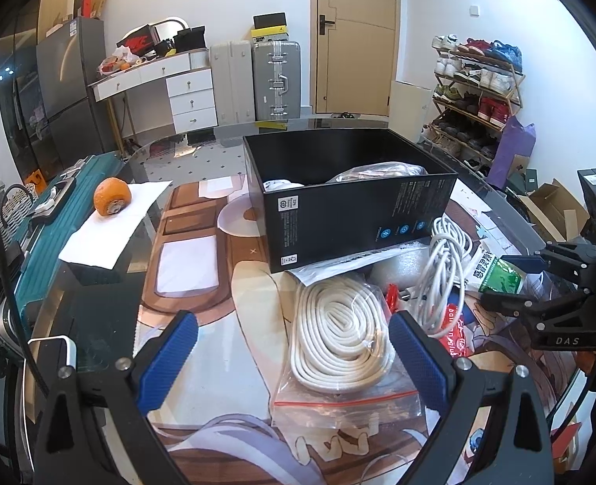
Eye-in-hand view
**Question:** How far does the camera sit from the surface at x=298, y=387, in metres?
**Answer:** Around 0.126 metres

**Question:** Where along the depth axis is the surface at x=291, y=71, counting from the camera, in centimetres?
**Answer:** Around 143.4 centimetres

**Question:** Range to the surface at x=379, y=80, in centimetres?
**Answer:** Around 200.1 centimetres

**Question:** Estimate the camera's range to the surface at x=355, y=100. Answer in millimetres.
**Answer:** Around 2141 millimetres

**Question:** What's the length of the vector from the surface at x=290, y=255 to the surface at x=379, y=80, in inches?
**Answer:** Around 103.9 inches

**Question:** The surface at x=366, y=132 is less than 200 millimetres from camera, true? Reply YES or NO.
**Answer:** NO

